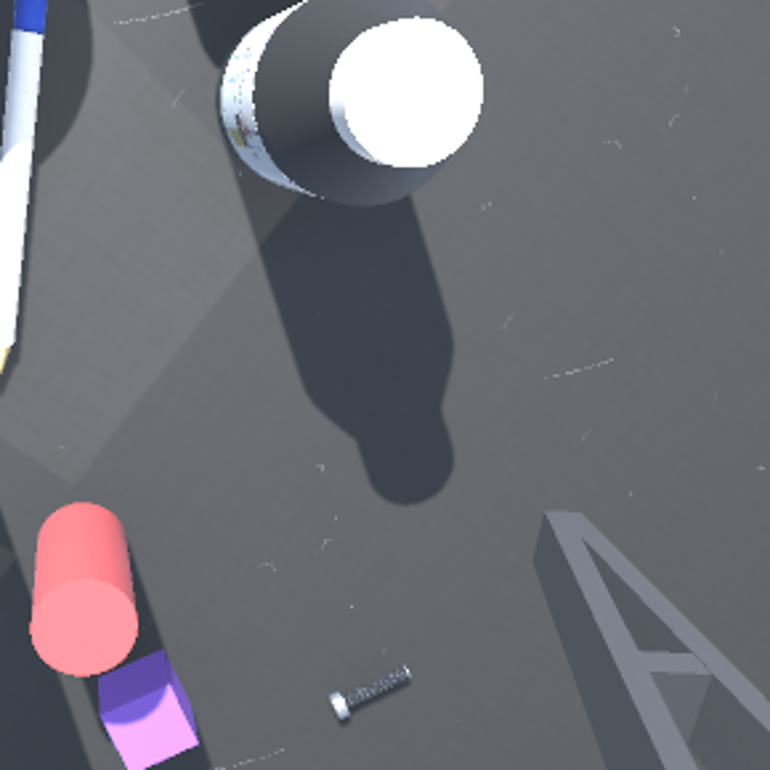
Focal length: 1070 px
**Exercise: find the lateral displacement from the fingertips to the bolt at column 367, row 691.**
right: 5.9 centimeters

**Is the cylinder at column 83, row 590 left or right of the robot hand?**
left

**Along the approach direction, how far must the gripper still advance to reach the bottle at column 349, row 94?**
11.3 centimeters

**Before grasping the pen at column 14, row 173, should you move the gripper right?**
no

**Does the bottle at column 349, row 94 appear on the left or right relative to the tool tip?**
right

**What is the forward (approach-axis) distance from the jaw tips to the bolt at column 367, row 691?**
18.1 centimeters

